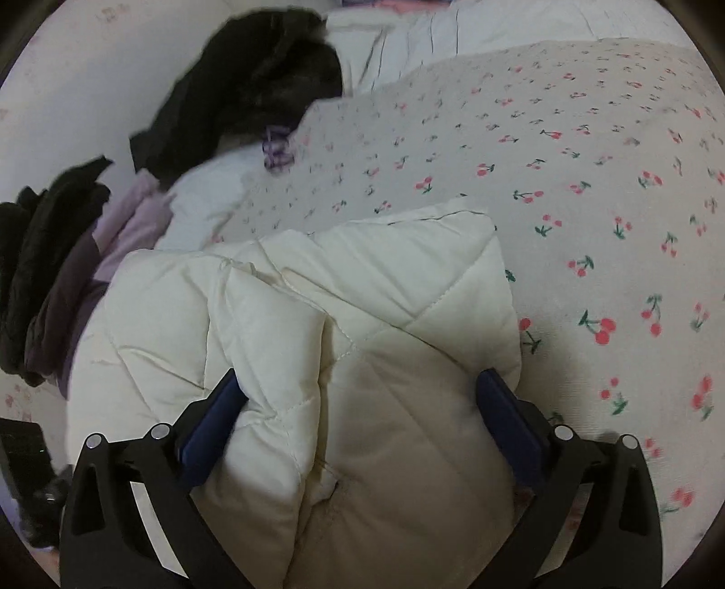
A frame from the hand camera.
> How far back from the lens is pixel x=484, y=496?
About 77mm.
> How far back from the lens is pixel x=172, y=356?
About 125mm.
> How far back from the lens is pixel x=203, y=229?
About 354mm.
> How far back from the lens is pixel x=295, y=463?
About 88mm.
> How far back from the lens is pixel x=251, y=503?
About 76mm.
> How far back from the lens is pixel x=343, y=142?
About 265mm.
